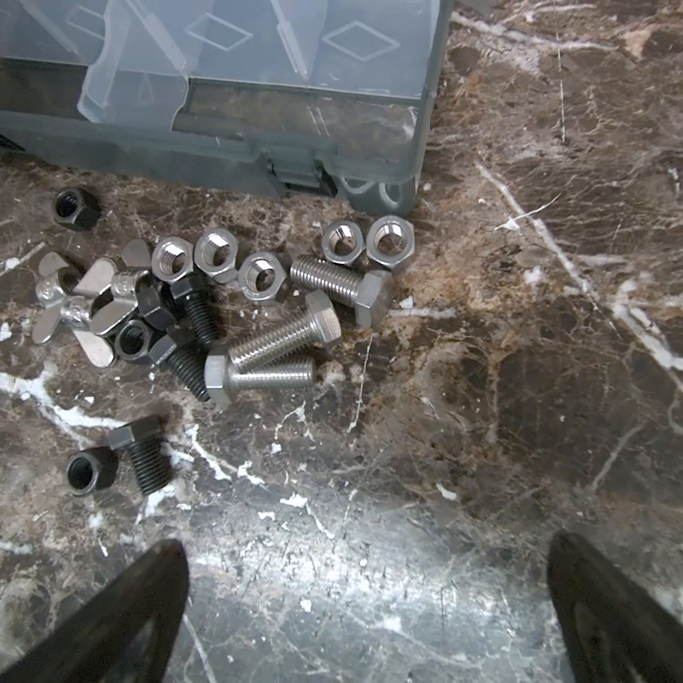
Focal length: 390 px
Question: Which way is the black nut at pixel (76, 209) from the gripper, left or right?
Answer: That's left.

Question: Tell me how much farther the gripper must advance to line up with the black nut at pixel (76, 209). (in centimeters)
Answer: About 16.5 centimeters along the axis.

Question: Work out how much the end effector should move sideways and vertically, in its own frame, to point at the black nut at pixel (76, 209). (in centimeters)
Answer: It's 16.4 centimeters left and 5.1 centimeters up in the gripper's frame.

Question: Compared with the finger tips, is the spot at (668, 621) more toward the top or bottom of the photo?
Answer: The spot at (668, 621) is nearer the bottom of the photo than the finger tips.

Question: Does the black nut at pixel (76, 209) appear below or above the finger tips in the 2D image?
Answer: The black nut at pixel (76, 209) appears above the finger tips in the 2D image.

